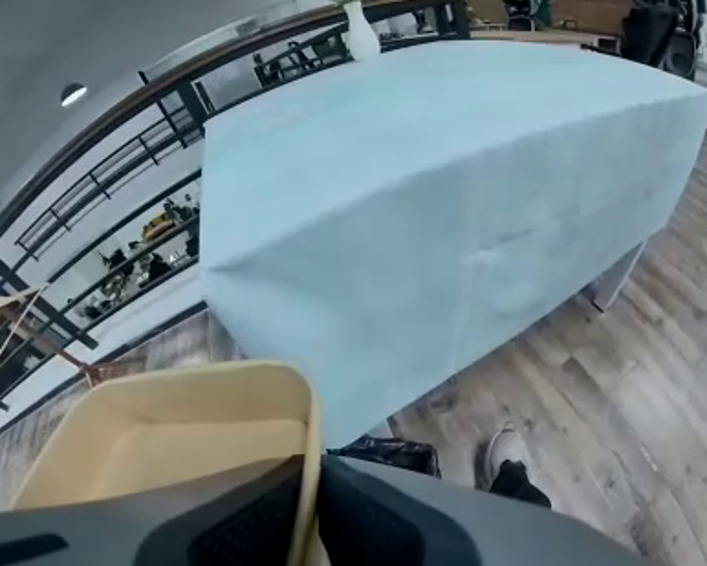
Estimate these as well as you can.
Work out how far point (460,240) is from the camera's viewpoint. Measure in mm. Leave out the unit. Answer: 223
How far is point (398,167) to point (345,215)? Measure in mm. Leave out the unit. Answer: 52
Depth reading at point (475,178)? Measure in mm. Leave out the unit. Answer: 194
